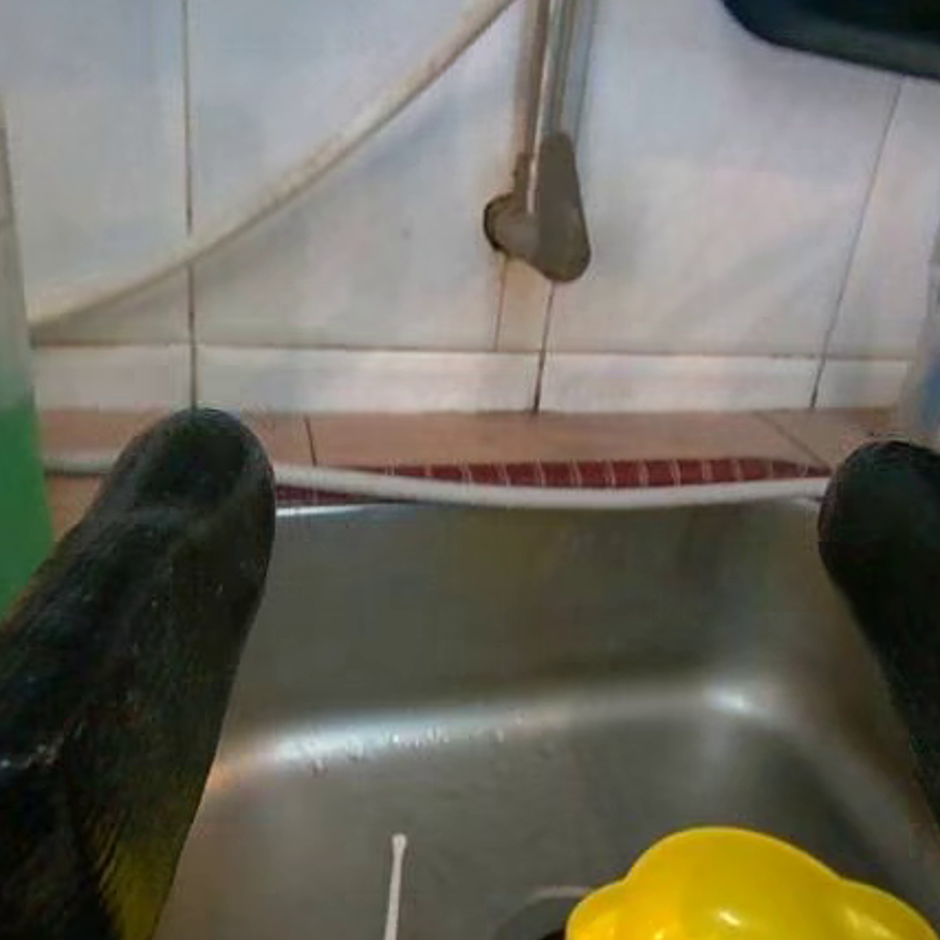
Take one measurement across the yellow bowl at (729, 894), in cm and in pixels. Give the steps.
Actual size ≈ 12.9 cm
Endpoints: (588, 894), (892, 894)
Size in the image = 892 − 588 = 304 px
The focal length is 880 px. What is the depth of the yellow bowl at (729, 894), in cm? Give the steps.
Depth = focal length × actual size / size in the image = 880 × 12.9 / 304 = 37.3 cm
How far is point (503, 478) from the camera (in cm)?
44.6
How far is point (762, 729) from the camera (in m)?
0.503
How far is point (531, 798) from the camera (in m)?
0.458
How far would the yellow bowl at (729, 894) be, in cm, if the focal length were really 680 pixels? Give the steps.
Depth = focal length × actual size / size in the image = 680 × 12.9 / 304 = 28.9 cm
